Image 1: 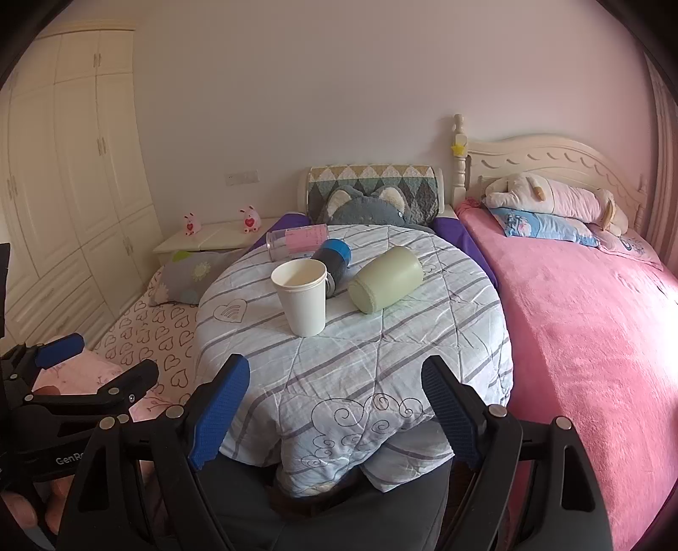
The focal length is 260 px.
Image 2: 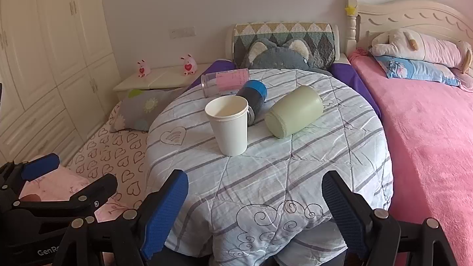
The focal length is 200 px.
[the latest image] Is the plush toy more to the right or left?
right
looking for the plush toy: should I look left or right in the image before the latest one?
right
